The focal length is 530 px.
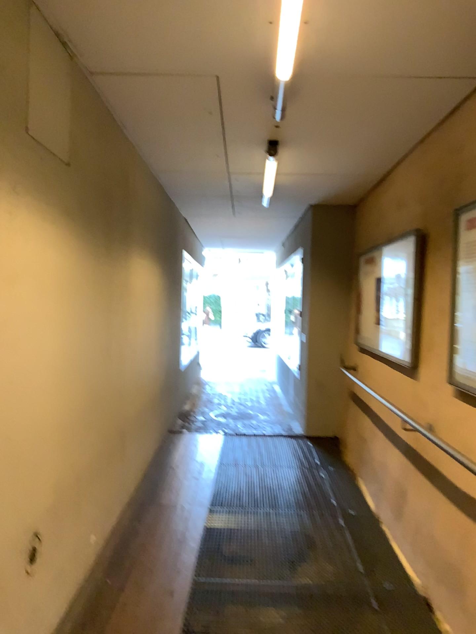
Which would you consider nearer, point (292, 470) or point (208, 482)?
point (208, 482)

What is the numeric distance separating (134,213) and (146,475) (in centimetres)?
217

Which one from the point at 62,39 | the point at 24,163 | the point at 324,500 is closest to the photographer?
the point at 24,163

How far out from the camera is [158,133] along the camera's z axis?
340cm

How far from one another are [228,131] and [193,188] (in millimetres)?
1680

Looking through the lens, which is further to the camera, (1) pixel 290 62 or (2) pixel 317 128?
(2) pixel 317 128

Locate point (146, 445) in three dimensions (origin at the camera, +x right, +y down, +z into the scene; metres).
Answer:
(-0.80, 1.13, 4.58)

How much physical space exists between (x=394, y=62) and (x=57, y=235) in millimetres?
1653

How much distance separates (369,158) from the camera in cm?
385

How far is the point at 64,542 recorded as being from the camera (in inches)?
94.8

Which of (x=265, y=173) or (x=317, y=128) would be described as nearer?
(x=317, y=128)

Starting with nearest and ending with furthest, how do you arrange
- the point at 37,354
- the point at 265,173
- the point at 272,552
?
the point at 37,354 → the point at 272,552 → the point at 265,173

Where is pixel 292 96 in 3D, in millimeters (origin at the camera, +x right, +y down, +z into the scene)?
(273, -1115, 2699)

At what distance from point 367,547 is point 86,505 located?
1.73 m

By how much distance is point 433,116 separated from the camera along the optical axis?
3023 mm

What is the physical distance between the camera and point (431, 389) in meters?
3.04

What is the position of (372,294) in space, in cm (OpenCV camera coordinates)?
(116, -18, 461)

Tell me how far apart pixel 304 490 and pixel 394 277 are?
1.82 metres

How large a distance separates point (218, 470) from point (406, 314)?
2.16 m

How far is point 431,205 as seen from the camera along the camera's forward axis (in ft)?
10.5

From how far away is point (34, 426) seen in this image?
2045mm

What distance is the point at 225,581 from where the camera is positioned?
9.27 feet

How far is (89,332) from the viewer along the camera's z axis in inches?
109
